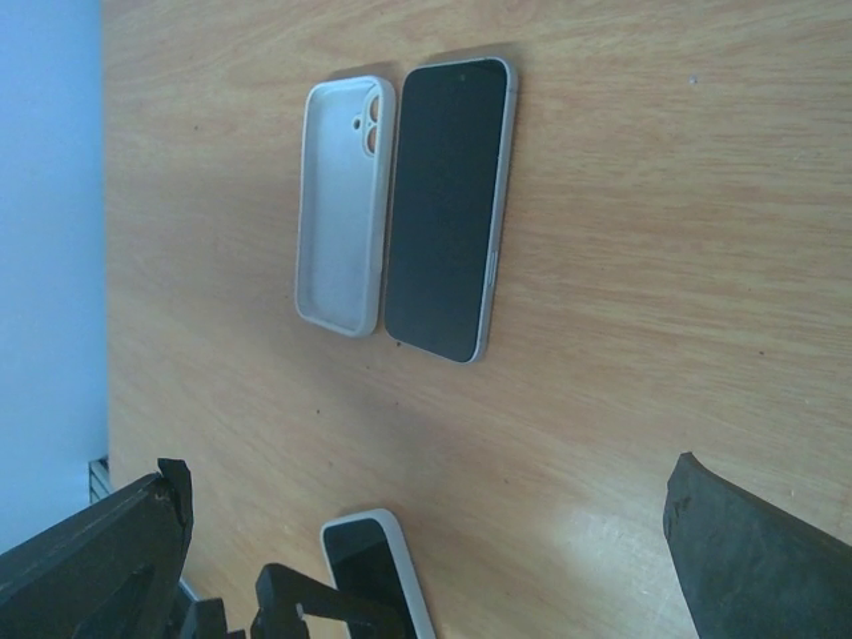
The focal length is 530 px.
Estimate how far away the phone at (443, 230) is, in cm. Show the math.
Actual size ~ 14.4 cm
Endpoints: (430, 350), (462, 62)
Size in pixels = sqrt((462 - 430)**2 + (350 - 62)**2) = 290 px
Distance from the camera = focal length * actual size / size in pixels = 530 * 14.4 / 290 = 26.3 cm
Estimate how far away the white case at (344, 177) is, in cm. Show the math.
Actual size ~ 15.4 cm
Endpoints: (333, 330), (352, 78)
Size in pixels = sqrt((352 - 333)**2 + (330 - 78)**2) = 253 px
Distance from the camera = focal length * actual size / size in pixels = 530 * 15.4 / 253 = 32.3 cm
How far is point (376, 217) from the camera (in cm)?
30.0
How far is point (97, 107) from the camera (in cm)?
68.2
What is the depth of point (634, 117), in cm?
20.6
